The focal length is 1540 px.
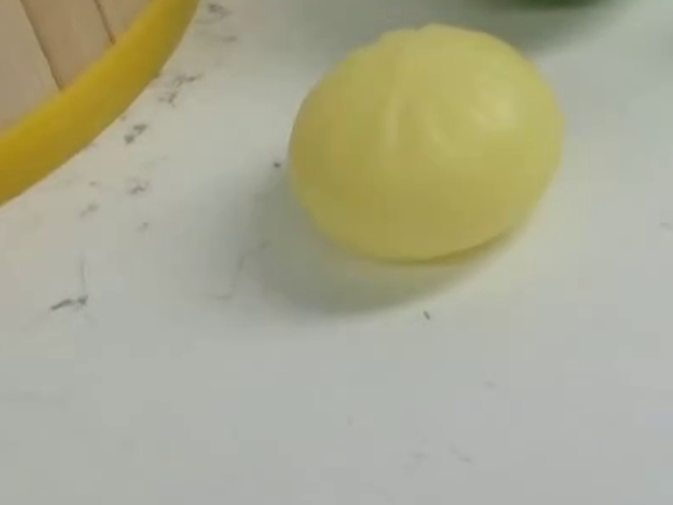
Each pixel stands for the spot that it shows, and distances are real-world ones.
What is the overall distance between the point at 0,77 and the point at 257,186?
5.7 cm

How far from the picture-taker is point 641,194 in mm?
320

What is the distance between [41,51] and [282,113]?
0.175 ft

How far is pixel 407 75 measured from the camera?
0.997ft

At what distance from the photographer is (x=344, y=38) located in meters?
0.381

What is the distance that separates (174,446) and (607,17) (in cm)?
14.8

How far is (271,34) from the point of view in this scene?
386mm

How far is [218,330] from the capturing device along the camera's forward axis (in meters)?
0.318

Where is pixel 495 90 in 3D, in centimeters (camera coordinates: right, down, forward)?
(3.1, -3.2, 30.3)

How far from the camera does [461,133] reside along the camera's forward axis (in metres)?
0.298

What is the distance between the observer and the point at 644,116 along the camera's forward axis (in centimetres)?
33.8

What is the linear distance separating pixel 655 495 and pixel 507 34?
0.456 ft

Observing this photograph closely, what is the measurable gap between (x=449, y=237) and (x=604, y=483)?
0.199 ft

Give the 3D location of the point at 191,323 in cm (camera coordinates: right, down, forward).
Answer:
(-2.8, 1.4, 32.1)

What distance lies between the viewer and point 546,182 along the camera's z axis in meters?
0.314

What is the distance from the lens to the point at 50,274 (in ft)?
1.115

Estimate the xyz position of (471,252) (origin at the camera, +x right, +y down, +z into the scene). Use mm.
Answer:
(27, 0, 319)
